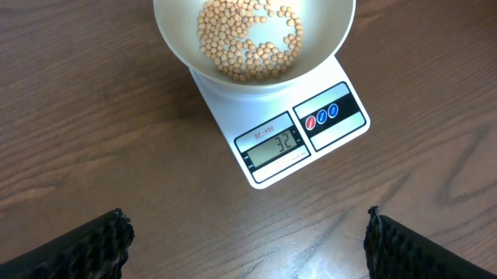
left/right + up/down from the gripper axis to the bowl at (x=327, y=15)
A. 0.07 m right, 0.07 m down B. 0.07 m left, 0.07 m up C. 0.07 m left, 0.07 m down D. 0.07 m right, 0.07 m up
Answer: D. 0.07 m right, 0.07 m up
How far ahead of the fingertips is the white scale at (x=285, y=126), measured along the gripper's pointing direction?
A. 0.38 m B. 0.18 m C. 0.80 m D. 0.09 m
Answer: B. 0.18 m
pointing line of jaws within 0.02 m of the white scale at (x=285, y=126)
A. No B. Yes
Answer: A. No
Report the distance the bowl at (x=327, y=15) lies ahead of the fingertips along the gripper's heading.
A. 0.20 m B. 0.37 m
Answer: A. 0.20 m
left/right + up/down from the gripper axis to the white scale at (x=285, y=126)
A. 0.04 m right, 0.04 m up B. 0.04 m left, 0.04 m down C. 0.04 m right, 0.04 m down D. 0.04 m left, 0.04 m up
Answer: C. 0.04 m right, 0.04 m down
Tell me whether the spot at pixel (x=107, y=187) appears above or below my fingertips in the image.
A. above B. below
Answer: A. above
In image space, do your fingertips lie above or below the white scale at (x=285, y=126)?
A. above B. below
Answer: B. below
